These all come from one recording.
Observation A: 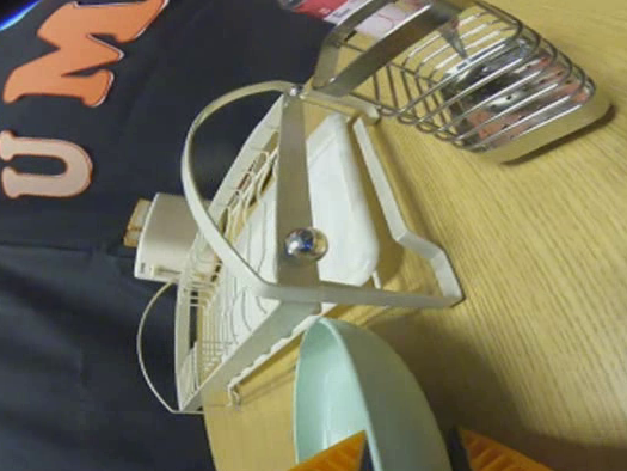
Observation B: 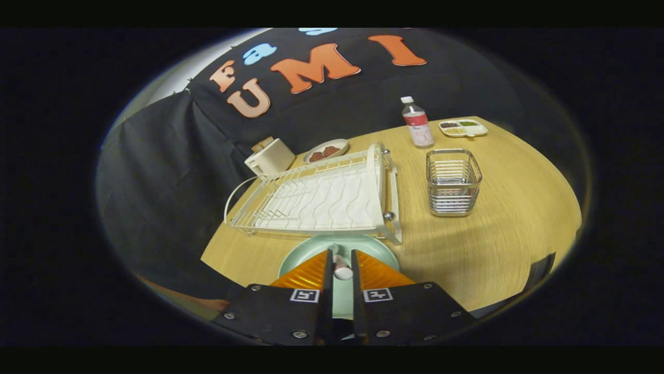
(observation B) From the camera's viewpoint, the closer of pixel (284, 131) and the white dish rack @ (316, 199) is the white dish rack @ (316, 199).
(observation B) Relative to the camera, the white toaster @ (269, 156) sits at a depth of 632 millimetres.
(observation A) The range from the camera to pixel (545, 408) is 119 millimetres.
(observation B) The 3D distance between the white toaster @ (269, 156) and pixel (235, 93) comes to 600 millimetres.
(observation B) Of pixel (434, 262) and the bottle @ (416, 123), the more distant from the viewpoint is the bottle @ (416, 123).
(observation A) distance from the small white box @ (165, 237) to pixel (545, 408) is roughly 667 millimetres
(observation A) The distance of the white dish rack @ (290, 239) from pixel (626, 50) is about 185 millimetres.
